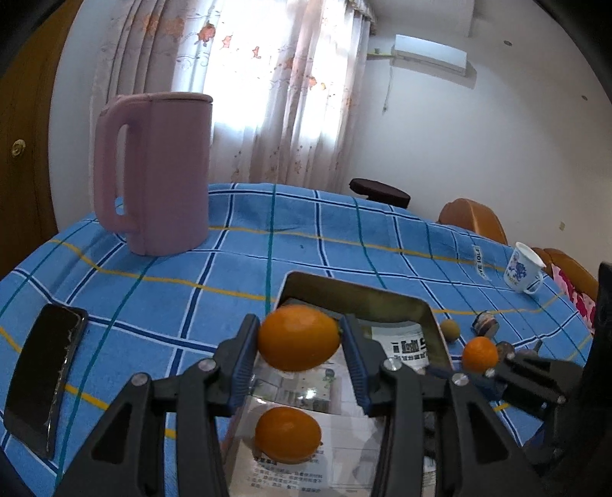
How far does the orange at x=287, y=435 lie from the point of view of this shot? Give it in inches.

4.0

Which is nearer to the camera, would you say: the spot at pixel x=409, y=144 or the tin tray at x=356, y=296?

tin tray at x=356, y=296

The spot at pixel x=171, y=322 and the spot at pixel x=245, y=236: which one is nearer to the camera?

spot at pixel x=171, y=322

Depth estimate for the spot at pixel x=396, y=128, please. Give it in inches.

81.6

